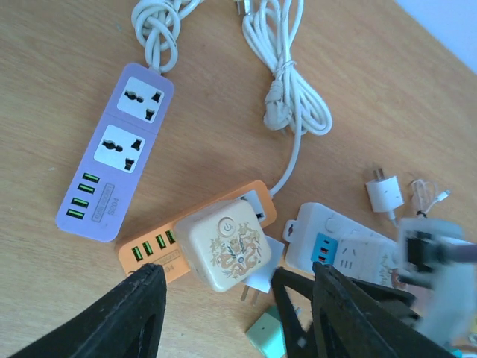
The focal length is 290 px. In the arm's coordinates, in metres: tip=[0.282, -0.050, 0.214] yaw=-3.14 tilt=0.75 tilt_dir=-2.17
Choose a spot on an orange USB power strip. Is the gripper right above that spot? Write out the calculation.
Orange USB power strip: at (156, 246)
Spot straight below the gripper: (144, 241)
Gap right in the picture ≈ 0.011 m
Gap up in the picture ≈ -0.004 m
Picture right, in the arm's axes = (cos(yaw), sin(yaw)) = (cos(-3.14), sin(-3.14)) = (-1.000, -0.002)
Picture up, in the arm's axes = (-sin(yaw), cos(yaw)) = (0.002, -1.000)
Move = gap right × picture right + gap up × picture up = 0.011 × (-1.000, -0.002) + (-0.004) × (0.002, -1.000) = (-0.011, 0.004) m
New position = tip + move = (0.282, -0.050) + (-0.011, 0.004) = (0.271, -0.046) m
Distance to move = √((-0.011)² + 0.004²) = 0.012 m
Lined up (within 0.02 m)? 0.012 < 0.02, so yes
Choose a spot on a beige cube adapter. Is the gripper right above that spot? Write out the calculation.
Beige cube adapter: at (222, 242)
Spot straight below the gripper: (144, 241)
Gap right in the picture ≈ 0.046 m
Gap up in the picture ≈ 0.003 m
Picture right, in the arm's axes = (cos(yaw), sin(yaw)) = (cos(-3.14), sin(-3.14)) = (-1.000, -0.002)
Picture up, in the arm's axes = (-sin(yaw), cos(yaw)) = (0.002, -1.000)
Move = gap right × picture right + gap up × picture up = 0.046 × (-1.000, -0.002) + 0.003 × (0.002, -1.000) = (-0.046, -0.003) m
New position = tip + move = (0.282, -0.050) + (-0.046, -0.003) = (0.236, -0.053) m
Distance to move = √((-0.046)² + (-0.003)²) = 0.046 m
Lined up (within 0.02 m)? 0.046 ≥ 0.02, so no
